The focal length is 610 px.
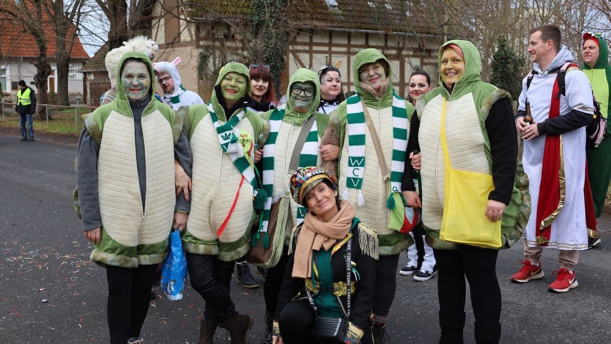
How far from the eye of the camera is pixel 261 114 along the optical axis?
438cm

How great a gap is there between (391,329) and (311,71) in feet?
6.19

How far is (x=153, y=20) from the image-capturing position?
23.0m

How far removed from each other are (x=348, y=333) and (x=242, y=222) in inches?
39.0

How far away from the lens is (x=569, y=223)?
4.95 meters

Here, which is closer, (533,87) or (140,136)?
(140,136)

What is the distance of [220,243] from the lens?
3.76 m

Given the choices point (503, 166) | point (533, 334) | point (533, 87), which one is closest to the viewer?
point (503, 166)

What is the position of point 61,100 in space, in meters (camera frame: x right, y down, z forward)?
(-11.85, -3.46, 29.52)

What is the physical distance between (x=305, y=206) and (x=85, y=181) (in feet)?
4.00

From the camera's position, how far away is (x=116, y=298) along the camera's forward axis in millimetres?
3482

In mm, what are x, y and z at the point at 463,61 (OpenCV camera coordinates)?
(884, -620, 3410)

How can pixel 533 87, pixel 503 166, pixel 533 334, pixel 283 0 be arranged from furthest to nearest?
pixel 283 0
pixel 533 87
pixel 533 334
pixel 503 166

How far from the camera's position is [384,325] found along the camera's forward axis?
146 inches

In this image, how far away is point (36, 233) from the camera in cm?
711

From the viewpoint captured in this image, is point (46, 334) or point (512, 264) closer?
point (46, 334)

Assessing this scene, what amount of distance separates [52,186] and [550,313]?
8557 millimetres

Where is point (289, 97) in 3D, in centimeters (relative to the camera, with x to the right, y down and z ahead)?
(-10, -48, 391)

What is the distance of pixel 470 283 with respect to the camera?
3.52 meters

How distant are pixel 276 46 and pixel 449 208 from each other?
14096 mm

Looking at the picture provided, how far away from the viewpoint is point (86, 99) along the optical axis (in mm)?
39688

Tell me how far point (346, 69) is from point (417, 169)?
62.8 ft

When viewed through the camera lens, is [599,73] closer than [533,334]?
No
